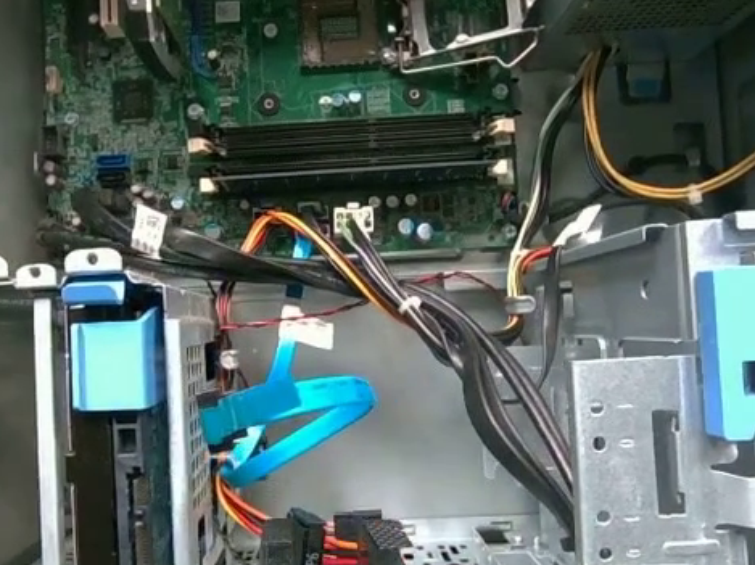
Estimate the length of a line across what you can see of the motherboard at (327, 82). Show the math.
Actual size ≈ 24.1 cm
Edge pixels: (45, 82), (512, 82)
Size in pixels = 512 - 45 = 467 px
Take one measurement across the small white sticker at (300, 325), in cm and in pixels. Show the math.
Actual size ≈ 2.3 cm
Edge pixels: (282, 320), (332, 334)
Size in pixels = sqrt((332 - 282)^2 + (334 - 320)^2) = 52 px
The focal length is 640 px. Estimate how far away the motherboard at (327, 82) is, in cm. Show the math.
Depth = focal length * actual size / size in pixels = 640 * 24.1 / 467 = 33.0 cm
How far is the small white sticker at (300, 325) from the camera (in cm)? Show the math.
Depth = focal length * actual size / size in pixels = 640 * 2.3 / 52 = 28.3 cm
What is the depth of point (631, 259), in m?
0.21
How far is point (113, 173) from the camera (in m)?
0.33
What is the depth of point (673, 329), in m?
0.18
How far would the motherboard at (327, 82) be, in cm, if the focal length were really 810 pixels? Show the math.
Depth = focal length * actual size / size in pixels = 810 * 24.1 / 467 = 41.8 cm
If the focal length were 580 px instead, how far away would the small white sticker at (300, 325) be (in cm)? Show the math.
Depth = focal length * actual size / size in pixels = 580 * 2.3 / 52 = 25.7 cm
